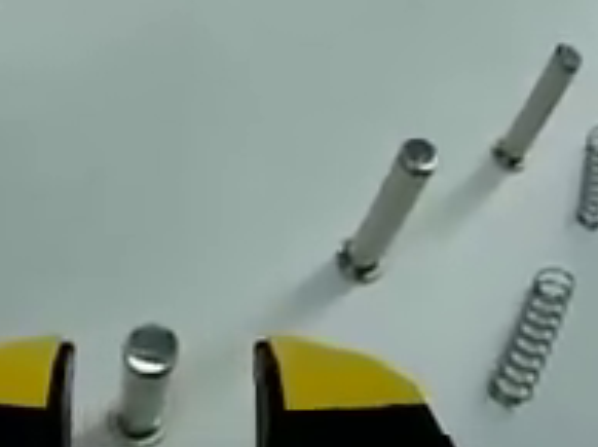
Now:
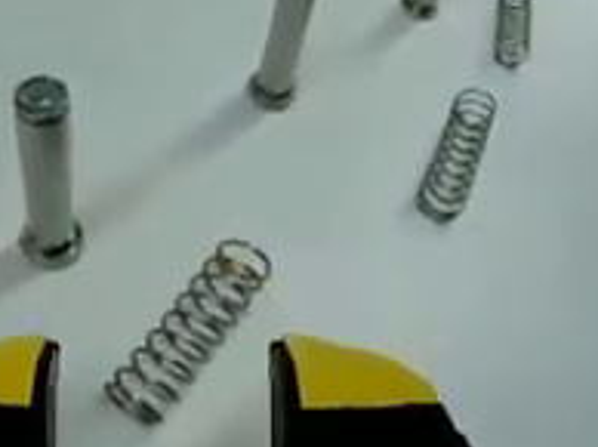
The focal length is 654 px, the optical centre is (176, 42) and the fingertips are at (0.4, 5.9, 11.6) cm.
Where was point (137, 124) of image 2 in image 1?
[223, 291]
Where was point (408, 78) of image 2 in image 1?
[491, 244]
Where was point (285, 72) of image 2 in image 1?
[377, 248]
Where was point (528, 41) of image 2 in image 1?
out of view
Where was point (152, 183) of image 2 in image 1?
[237, 359]
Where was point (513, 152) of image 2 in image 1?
[585, 330]
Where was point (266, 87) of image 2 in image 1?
[356, 259]
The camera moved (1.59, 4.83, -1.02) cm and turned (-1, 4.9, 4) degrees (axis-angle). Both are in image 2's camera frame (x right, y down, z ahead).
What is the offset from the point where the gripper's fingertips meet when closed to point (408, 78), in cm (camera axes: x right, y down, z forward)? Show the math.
Same point in image 1: (491, 244)
Lens distortion: too large to triangulate
Depth by eye ≈ 23.3 cm
Right of the camera ≈ 8.6 cm
Down from the camera ≈ 1.4 cm
Offset = (right, down, depth) − fingertips = (8.6, 1.4, 23.3) − (0.4, 5.9, 11.6) = (8.2, -4.5, 11.7) cm
Would the fingertips close on that exact spot? no
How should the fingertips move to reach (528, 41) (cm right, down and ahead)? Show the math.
Same point in image 1: out of view, so can't triangulate
Depth by eye ≈ 24.7 cm
Right of the camera ≈ 14.8 cm
Down from the camera ≈ 0.0 cm
Offset = (right, down, depth) − fingertips = (14.8, 0.0, 24.7) − (0.4, 5.9, 11.6) = (14.4, -5.9, 13.1) cm
Would the fingertips close on that exact spot? no
